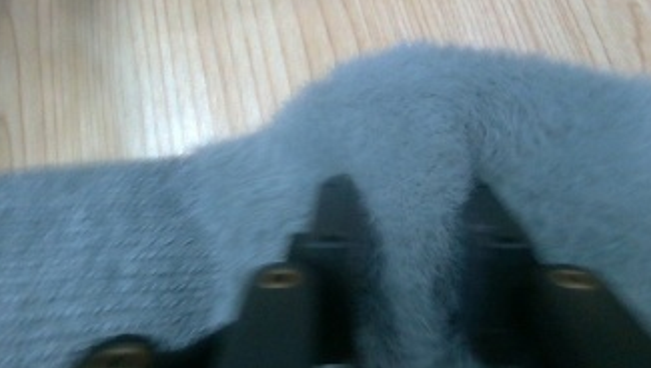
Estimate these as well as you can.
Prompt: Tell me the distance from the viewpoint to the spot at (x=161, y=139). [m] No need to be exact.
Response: 0.15 m

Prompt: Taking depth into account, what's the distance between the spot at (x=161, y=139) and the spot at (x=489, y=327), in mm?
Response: 118 mm

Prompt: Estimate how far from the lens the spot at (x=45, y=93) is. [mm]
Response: 161 mm

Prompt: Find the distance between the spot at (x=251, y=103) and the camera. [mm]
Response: 150 mm

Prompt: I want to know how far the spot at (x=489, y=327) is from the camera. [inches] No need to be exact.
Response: 3 in

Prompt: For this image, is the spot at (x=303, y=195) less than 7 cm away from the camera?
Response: no

